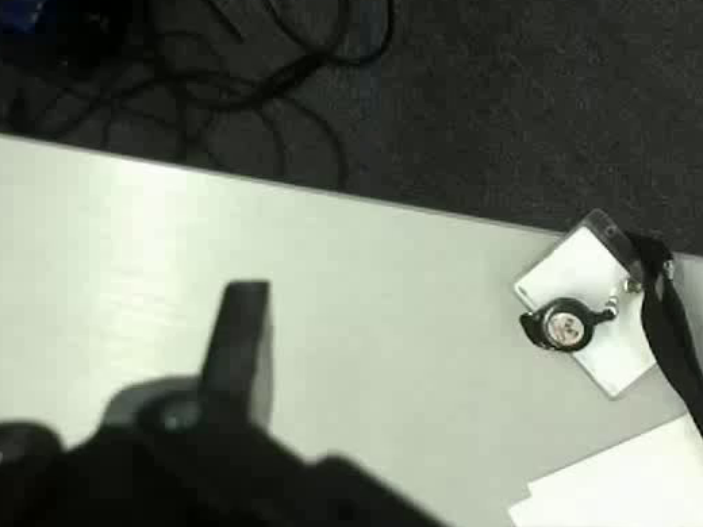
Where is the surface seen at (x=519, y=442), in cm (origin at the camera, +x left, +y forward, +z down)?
(-9.8, 59.2, 10.4)

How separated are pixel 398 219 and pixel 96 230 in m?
0.195

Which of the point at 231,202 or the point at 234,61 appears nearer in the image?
the point at 231,202

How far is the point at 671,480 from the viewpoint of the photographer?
0.578m

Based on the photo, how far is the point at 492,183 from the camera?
1.329 m

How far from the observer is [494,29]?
130.1 centimetres

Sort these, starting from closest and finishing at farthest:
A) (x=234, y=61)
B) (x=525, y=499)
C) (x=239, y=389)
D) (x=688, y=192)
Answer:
1. (x=239, y=389)
2. (x=525, y=499)
3. (x=688, y=192)
4. (x=234, y=61)

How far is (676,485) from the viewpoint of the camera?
1.894 ft

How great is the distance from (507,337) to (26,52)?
3.694 ft

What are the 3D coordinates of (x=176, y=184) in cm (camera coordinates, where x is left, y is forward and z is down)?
(11.0, 61.7, -5.0)

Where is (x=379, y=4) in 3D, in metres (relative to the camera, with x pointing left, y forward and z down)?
(-0.038, 1.332, -0.355)

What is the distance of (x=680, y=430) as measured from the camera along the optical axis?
1.881ft

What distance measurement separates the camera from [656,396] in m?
0.574

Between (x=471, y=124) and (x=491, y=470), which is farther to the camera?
(x=471, y=124)

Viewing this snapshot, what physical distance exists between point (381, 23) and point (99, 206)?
2.589ft

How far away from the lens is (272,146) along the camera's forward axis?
55.16 inches

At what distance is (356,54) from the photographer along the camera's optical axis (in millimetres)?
1351

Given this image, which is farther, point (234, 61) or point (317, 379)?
point (234, 61)

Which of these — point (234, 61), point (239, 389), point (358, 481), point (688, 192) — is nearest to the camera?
point (358, 481)

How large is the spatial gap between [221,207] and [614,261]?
0.237 m

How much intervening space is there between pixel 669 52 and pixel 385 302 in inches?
32.13

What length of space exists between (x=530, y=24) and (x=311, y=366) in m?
0.818

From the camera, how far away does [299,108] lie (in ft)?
4.534
